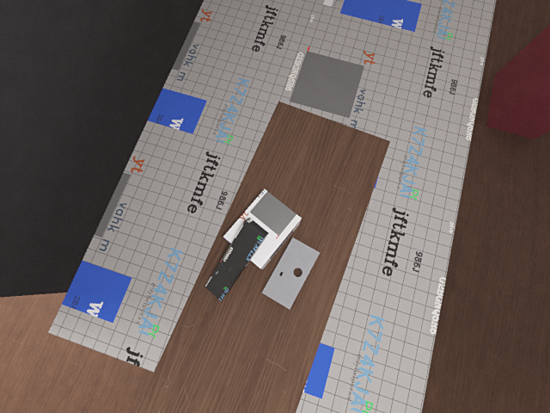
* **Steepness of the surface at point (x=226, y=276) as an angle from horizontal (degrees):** 40
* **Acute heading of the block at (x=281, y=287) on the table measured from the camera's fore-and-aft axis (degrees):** 33
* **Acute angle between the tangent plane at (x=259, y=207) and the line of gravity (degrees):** 90
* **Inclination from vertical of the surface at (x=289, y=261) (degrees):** 90
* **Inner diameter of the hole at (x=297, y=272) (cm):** 1.6
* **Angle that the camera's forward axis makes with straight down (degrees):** 14
